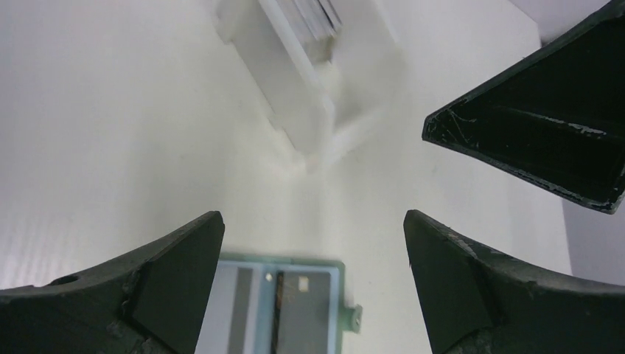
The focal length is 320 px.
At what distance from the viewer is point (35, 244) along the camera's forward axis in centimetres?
19.2

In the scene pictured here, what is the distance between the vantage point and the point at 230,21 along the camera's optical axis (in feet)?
0.86

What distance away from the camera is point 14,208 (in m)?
0.19

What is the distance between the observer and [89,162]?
21.4 centimetres

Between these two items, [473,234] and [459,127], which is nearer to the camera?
[459,127]

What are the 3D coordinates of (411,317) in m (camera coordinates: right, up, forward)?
(0.101, -0.150, 0.342)

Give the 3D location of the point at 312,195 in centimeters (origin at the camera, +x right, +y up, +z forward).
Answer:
(-0.4, -1.7, 30.3)

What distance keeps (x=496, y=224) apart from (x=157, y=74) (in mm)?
464

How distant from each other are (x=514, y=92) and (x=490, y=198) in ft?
1.27

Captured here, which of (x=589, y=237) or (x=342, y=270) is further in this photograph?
(x=589, y=237)

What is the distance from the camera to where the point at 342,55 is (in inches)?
13.76

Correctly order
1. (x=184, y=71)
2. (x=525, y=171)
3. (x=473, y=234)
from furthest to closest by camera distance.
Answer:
(x=473, y=234) > (x=184, y=71) > (x=525, y=171)

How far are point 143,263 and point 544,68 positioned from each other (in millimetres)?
149

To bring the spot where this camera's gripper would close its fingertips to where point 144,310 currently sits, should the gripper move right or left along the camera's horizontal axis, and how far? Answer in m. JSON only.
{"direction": "left", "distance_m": 0.042}

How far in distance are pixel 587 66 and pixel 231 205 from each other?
23.1cm

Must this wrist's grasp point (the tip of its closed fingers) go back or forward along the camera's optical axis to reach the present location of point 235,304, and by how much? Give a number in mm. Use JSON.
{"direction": "forward", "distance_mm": 91}

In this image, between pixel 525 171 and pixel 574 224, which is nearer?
pixel 525 171

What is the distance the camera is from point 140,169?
229mm

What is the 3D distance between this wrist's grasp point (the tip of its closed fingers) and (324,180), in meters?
0.17

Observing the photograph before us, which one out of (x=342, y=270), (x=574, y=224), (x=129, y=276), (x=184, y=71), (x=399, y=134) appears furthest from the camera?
(x=574, y=224)

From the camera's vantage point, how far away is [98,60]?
0.747ft

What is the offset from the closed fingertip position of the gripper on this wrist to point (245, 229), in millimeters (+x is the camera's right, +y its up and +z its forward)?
(-57, -24, 114)

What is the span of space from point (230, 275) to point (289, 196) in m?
0.09

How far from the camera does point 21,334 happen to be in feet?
0.17

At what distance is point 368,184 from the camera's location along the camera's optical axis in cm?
34.3

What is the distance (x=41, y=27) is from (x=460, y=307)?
0.29 metres

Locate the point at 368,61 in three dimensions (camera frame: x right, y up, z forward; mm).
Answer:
(54, 123, 336)
